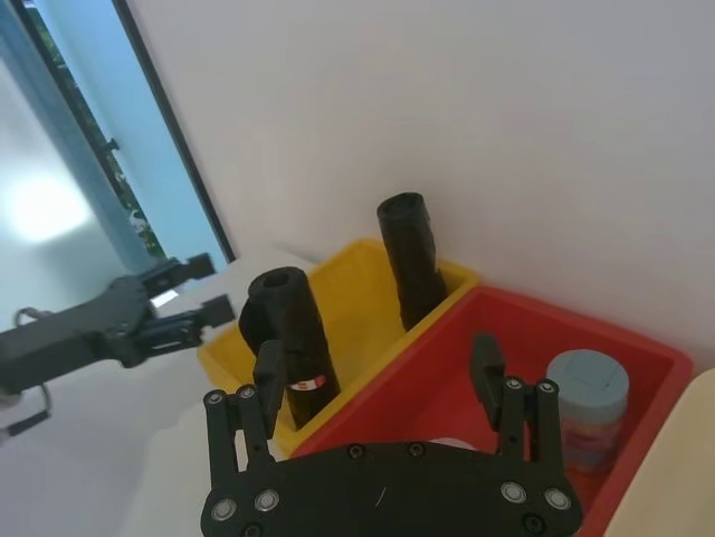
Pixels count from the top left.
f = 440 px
Depth check: is point (409, 455) in front of point (221, 34) from the camera's point of view? Write 1 for yes and 0 for no.
1
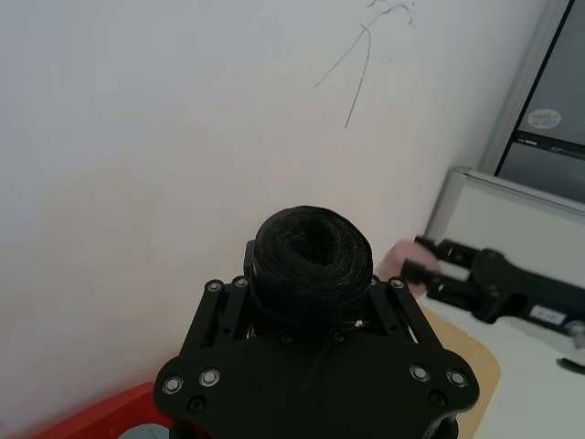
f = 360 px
Depth check: is point (175, 257) in front of point (269, 360) from the camera's point of view? Write 1 for yes and 0 for no.
0
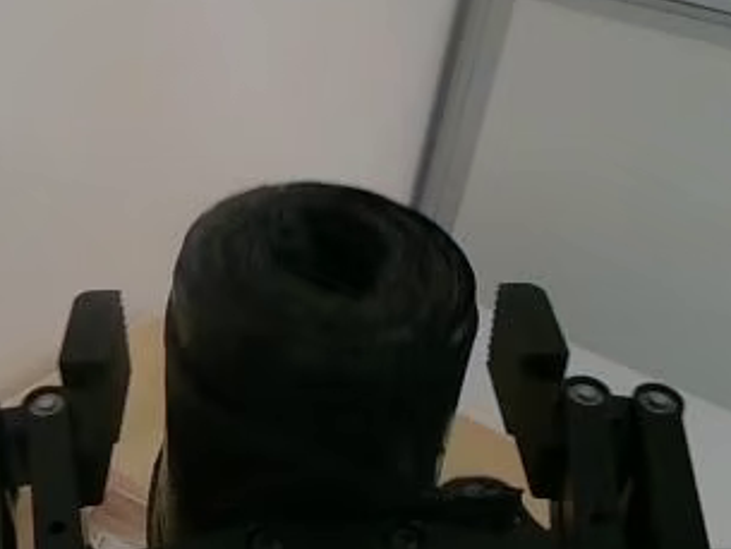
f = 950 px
Depth check: is point (94, 63) in front of point (75, 418) from the camera's point of view? Write 1 for yes and 0 for no.
0
